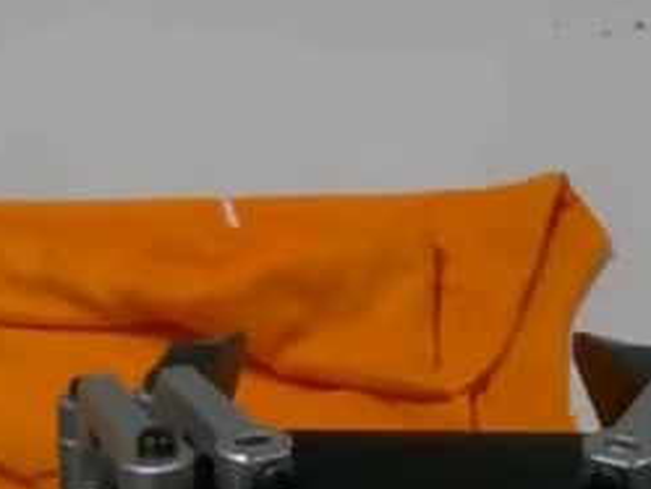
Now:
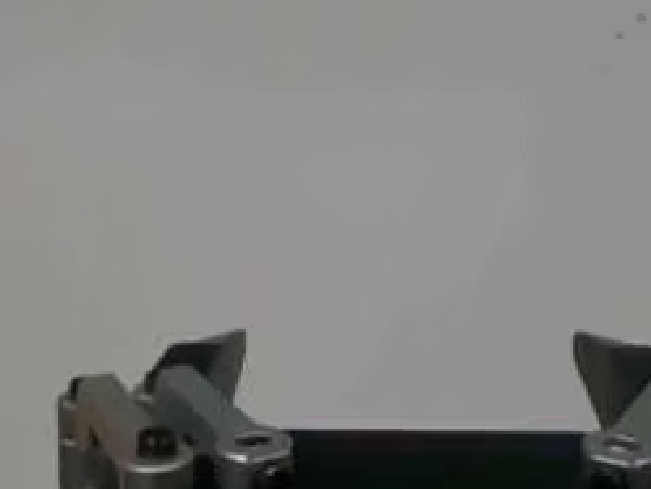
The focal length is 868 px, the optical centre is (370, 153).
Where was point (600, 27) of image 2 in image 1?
out of view
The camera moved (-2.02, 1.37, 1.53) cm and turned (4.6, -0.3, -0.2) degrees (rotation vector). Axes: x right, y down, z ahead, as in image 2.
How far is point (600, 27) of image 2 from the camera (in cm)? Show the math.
Match in image 1: out of view, so can't triangulate
Depth by eye ≈ 55.8 cm
